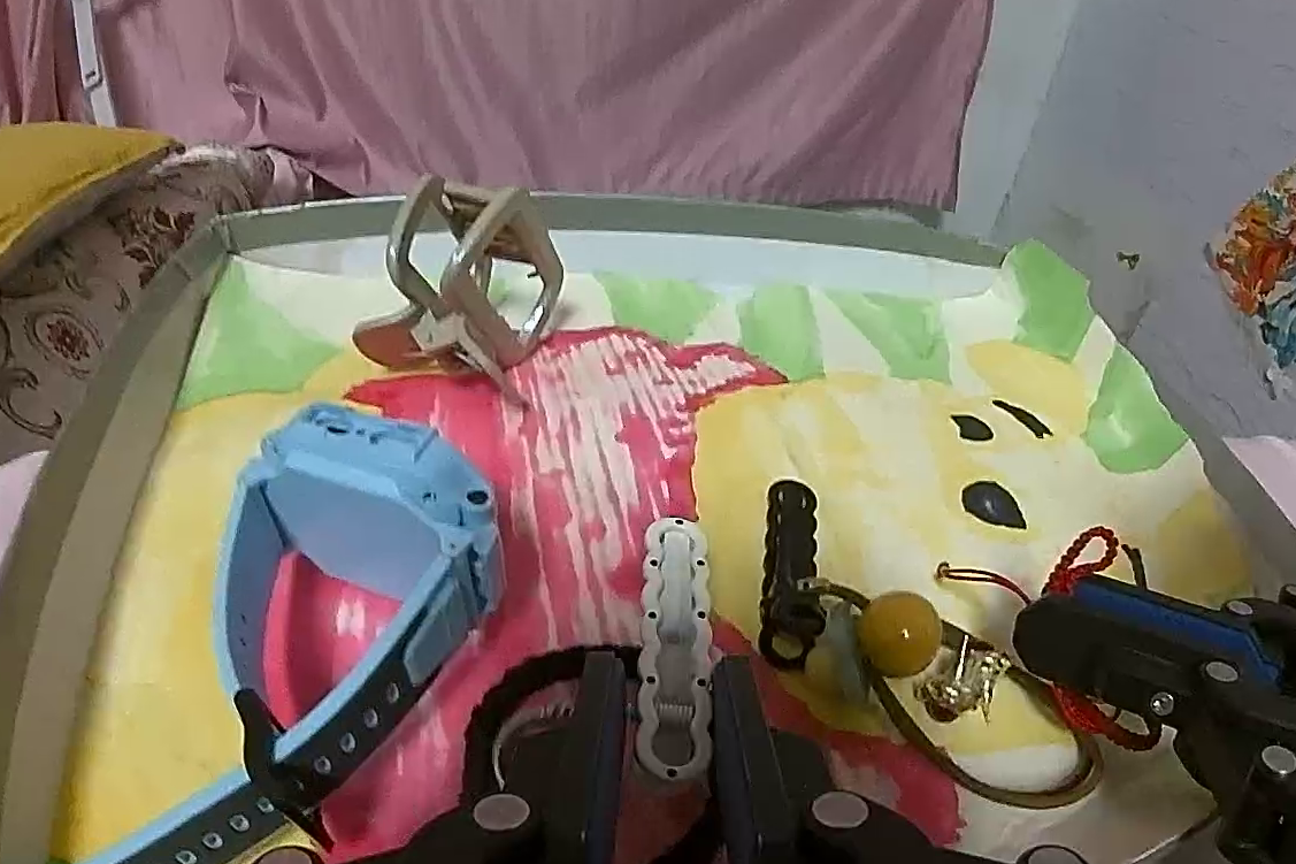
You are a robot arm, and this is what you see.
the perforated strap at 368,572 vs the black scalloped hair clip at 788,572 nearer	perforated strap
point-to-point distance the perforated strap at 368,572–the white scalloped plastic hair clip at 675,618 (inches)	2.5
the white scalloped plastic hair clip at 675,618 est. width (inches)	0.5
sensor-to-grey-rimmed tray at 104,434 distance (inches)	5.3
